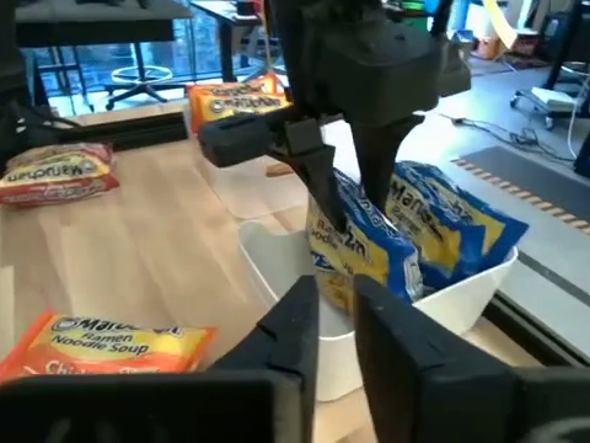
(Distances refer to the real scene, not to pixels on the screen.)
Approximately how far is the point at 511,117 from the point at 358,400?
3.502m

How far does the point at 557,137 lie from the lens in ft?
9.528

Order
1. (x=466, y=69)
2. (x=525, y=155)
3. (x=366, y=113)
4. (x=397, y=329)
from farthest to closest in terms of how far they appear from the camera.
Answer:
(x=525, y=155) > (x=466, y=69) > (x=366, y=113) > (x=397, y=329)

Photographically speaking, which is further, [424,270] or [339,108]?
[424,270]

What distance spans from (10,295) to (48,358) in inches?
5.54

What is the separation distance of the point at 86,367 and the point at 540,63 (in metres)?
5.700

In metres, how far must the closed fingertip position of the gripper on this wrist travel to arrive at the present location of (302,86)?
0.164

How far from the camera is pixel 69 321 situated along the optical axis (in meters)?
0.297

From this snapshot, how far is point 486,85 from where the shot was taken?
12.780 feet

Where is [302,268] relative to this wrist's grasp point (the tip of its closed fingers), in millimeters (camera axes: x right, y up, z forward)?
(-5, -25, 261)

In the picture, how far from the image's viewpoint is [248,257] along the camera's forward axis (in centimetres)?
29.2

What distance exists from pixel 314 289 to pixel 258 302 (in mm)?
280

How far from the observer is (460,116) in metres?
3.187

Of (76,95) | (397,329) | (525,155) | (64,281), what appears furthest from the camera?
(76,95)

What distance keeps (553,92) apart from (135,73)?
3.513 meters

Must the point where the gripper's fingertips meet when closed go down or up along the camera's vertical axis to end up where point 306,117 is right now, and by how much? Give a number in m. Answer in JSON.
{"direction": "up", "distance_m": 0.083}

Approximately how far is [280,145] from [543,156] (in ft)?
9.619

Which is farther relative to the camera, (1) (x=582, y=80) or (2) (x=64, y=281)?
(1) (x=582, y=80)

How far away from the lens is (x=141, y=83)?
3.158 m

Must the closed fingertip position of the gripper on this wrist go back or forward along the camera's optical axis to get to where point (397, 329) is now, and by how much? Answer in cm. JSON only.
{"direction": "back", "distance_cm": 3.6}

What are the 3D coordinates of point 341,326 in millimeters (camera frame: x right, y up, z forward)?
(38, -87, 328)

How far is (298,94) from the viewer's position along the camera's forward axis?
0.247m

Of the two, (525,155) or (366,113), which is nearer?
(366,113)

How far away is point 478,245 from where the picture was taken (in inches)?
10.57

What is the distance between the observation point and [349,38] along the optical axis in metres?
0.216

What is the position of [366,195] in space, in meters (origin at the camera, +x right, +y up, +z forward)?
(0.054, 0.020, 0.297)

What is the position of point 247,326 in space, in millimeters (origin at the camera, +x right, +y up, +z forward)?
(-40, -90, 342)
